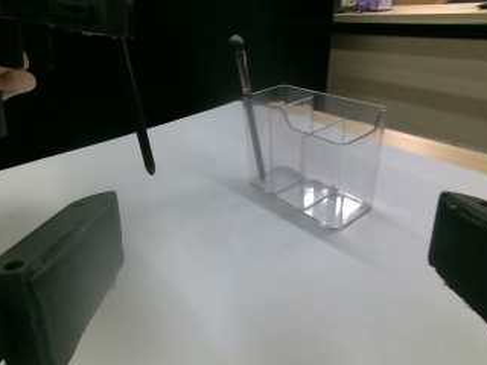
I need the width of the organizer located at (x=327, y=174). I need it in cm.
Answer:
12.8
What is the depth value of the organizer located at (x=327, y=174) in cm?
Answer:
27.4
